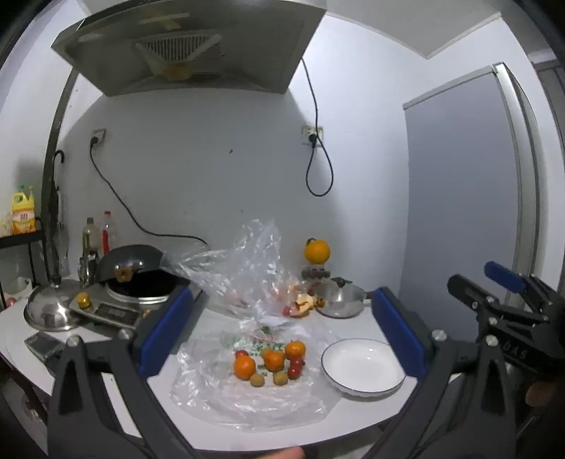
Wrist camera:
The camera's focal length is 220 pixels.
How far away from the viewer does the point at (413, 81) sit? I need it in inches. ~37.7 in.
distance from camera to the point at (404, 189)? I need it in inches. ~38.2 in.
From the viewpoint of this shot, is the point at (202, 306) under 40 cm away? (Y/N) N.
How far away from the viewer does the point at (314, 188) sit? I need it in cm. ~87.8 cm.
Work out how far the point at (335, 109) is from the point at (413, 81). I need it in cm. ~72.9 cm.
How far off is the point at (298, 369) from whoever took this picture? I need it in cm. ~34.3 cm.
